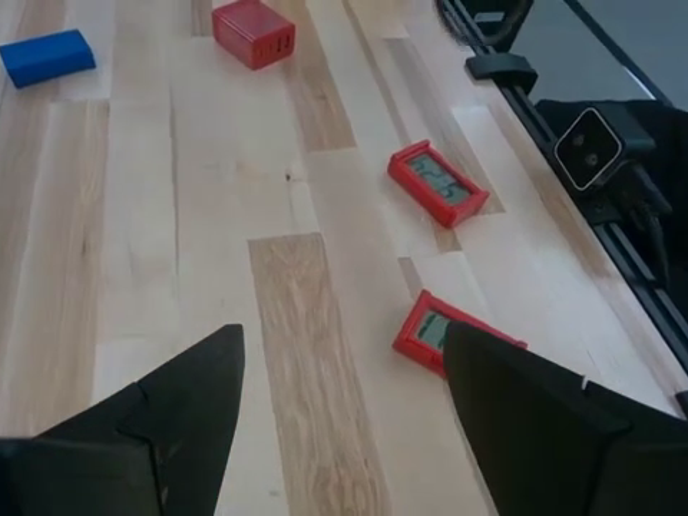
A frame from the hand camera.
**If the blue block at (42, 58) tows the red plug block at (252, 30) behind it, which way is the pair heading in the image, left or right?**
left

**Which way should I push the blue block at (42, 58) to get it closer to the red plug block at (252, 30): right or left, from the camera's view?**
right

